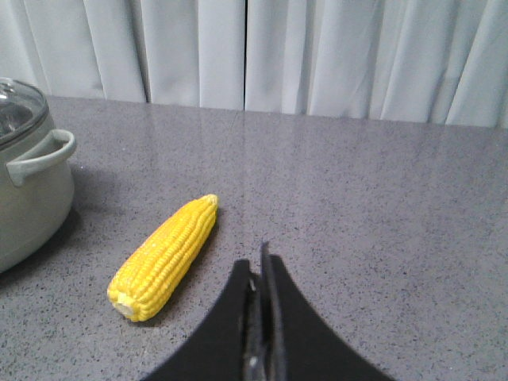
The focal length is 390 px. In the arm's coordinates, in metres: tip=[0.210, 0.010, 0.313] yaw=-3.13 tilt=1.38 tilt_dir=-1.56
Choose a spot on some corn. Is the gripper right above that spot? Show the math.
Corn: at (145, 282)
Where the gripper would land: below the image
Gap right in the image ≈ -0.094 m
Gap up in the image ≈ 0.157 m
Image right, in the arm's axes = (cos(yaw), sin(yaw)) = (cos(-3.13), sin(-3.13)) = (-1.000, -0.012)
Image up, in the arm's axes = (-sin(yaw), cos(yaw)) = (0.012, -1.000)
Move = gap right · image right + gap up · image up = -0.094 · (-1.000, -0.012) + 0.157 · (0.012, -1.000) = (0.096, -0.156) m
Target = tip + move = (0.210, 0.010) + (0.096, -0.156) = (0.306, -0.146) m
Distance to move = √(0.096² + (-0.156)²) = 0.183 m
Lined up (within 0.02 m)? 0.183 ≥ 0.02, so no
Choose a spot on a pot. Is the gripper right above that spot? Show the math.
Pot: at (36, 150)
Where the gripper would land: below the image
Gap right in the image ≈ -0.203 m
Gap up in the image ≈ 0.243 m
Image right, in the arm's axes = (cos(yaw), sin(yaw)) = (cos(-3.13), sin(-3.13)) = (-1.000, -0.012)
Image up, in the arm's axes = (-sin(yaw), cos(yaw)) = (0.012, -1.000)
Move = gap right · image right + gap up · image up = -0.203 · (-1.000, -0.012) + 0.243 · (0.012, -1.000) = (0.206, -0.241) m
Target = tip + move = (0.210, 0.010) + (0.206, -0.241) = (0.416, -0.231) m
Distance to move = √(0.206² + (-0.241)²) = 0.317 m
Lined up (within 0.02 m)? 0.317 ≥ 0.02, so no
